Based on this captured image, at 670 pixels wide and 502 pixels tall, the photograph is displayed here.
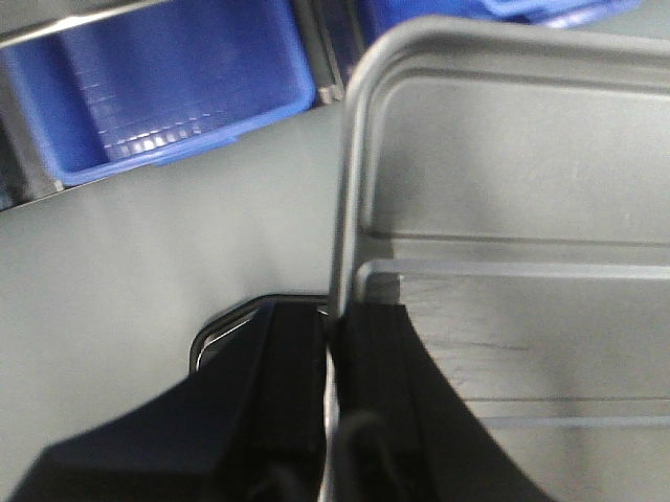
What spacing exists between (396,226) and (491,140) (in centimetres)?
3.6

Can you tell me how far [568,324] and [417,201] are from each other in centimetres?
6.8

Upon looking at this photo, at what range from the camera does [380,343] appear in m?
0.100

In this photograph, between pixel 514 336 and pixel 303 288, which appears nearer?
pixel 514 336

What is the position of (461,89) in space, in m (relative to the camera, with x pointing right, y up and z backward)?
(0.037, 0.037, -0.138)

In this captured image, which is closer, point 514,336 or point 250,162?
point 514,336

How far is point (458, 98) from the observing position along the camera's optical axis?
139 mm

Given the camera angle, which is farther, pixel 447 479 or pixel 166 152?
pixel 166 152

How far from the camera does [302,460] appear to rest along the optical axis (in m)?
0.079

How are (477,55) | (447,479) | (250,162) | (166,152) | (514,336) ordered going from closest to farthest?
(447,479) < (477,55) < (514,336) < (166,152) < (250,162)

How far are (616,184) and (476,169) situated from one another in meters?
0.044

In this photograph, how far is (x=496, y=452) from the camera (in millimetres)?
73

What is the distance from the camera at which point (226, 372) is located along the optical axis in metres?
0.088

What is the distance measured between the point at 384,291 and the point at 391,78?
5.5 cm

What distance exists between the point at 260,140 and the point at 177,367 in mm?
477

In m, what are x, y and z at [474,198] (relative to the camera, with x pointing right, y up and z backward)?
(0.043, 0.009, -0.149)

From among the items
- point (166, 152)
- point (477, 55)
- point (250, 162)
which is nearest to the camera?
point (477, 55)

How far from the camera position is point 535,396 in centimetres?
17.0

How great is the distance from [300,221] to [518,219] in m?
0.873

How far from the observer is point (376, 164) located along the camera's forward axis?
140 mm

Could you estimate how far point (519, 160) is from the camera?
14.8cm

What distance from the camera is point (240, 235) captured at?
37.86 inches

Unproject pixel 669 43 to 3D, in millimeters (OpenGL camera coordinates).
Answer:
(89, 48, -134)
